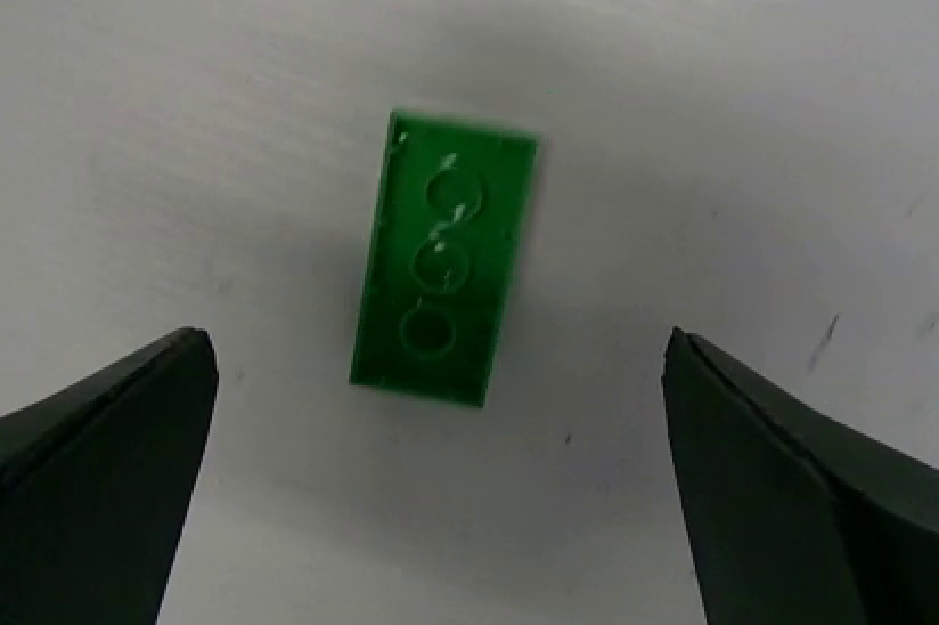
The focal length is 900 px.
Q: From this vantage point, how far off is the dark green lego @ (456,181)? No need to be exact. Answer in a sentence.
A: The depth of the dark green lego @ (456,181) is 20 centimetres.
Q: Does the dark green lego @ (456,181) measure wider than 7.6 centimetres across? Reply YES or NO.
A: NO
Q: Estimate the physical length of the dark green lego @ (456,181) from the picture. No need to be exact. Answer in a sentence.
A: The physical length of the dark green lego @ (456,181) comes to roughly 6 centimetres.
